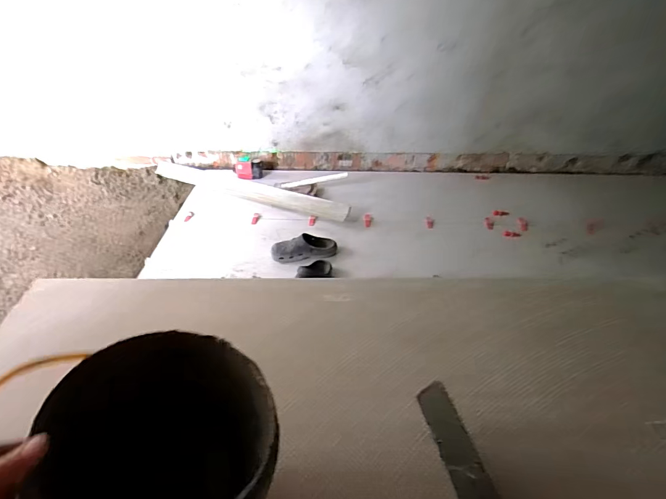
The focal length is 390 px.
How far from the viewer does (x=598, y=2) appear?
1554mm

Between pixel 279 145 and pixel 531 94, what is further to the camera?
pixel 279 145

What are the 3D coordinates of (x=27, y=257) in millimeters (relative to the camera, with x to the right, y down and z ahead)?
(-1283, 35, 1546)

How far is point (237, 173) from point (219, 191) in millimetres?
169

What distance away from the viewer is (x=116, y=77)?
190.7 centimetres

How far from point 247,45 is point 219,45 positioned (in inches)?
5.61

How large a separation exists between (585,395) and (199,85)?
1928mm

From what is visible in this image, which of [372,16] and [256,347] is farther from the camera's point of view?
[372,16]

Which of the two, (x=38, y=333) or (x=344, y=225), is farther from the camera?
(x=344, y=225)

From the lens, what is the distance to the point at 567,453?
0.77 m

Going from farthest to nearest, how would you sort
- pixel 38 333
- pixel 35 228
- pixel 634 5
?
pixel 35 228
pixel 634 5
pixel 38 333

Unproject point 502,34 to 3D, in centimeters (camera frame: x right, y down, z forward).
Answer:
(67.2, -86.1, 162.7)

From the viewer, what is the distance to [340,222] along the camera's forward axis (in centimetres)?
171.2

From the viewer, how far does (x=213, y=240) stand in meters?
1.64

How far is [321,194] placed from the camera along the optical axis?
196.8 cm

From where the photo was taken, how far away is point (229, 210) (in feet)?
5.95

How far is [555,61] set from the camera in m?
1.69

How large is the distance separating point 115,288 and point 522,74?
1773mm

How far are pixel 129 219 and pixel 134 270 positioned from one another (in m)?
0.41

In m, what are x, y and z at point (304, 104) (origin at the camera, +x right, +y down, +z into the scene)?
(-0.144, -0.706, 1.900)

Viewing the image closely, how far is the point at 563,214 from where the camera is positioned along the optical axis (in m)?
1.67

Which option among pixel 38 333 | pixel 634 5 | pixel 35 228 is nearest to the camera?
pixel 38 333

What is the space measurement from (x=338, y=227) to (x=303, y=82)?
0.72 m
